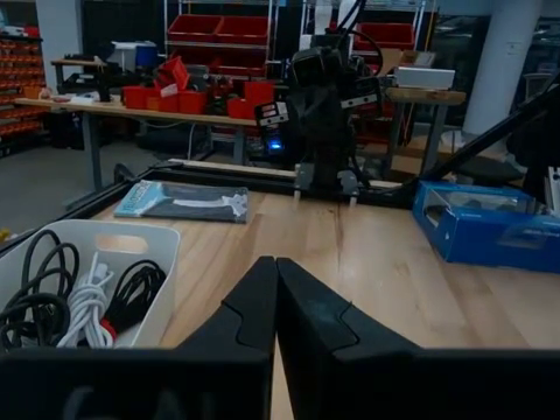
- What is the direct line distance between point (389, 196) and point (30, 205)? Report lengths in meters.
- approx. 2.955 meters
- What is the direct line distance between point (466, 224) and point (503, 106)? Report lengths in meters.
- approx. 5.593 meters
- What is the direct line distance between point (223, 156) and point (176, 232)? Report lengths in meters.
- approx. 3.200 meters
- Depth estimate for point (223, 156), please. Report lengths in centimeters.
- approx. 349.7 centimeters
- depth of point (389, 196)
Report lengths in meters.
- approx. 0.763 meters
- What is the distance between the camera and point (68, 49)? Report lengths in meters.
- approx. 4.743 meters
